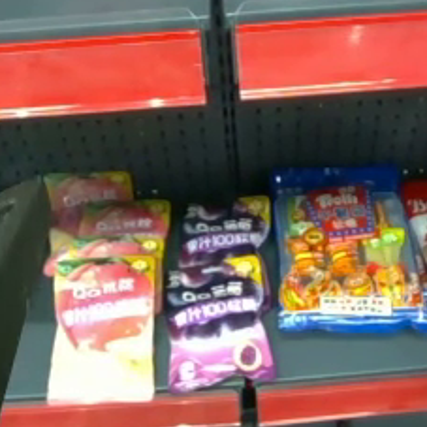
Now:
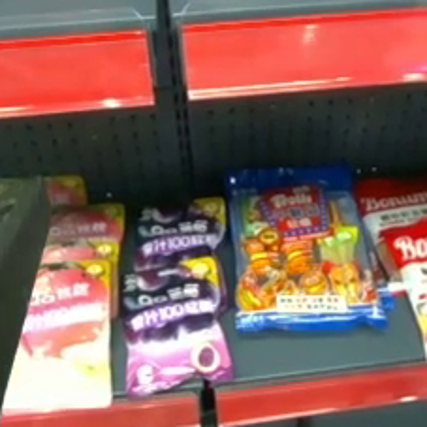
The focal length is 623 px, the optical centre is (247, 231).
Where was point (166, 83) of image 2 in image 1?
[215, 82]
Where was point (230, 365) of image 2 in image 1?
[272, 365]
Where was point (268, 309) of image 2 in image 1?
[311, 309]
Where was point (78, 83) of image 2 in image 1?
[130, 82]
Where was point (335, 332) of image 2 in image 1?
[379, 334]
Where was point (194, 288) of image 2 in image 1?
[238, 286]
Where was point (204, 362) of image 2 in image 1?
[245, 360]
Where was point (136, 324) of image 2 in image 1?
[179, 320]
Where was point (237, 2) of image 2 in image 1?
[291, 2]
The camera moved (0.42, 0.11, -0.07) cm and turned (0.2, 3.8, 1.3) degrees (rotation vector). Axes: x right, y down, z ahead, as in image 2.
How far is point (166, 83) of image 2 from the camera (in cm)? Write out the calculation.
In image 1: (215, 82)
Lens distortion: small
Without the rotation = (215, 82) rotated by (-0.2, -3.8, -1.3) degrees = (170, 85)
Parallax in x = 170 - 166 = 4 px, too small to triangulate
Depth ≈ 37.8 cm
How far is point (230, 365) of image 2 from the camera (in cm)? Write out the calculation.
In image 1: (272, 365)
Lens distortion: small
Without the rotation = (272, 365) rotated by (-0.2, -3.8, -1.3) degrees = (234, 367)
Parallax in x = 234 - 230 = 4 px, too small to triangulate
Depth ≈ 66.7 cm
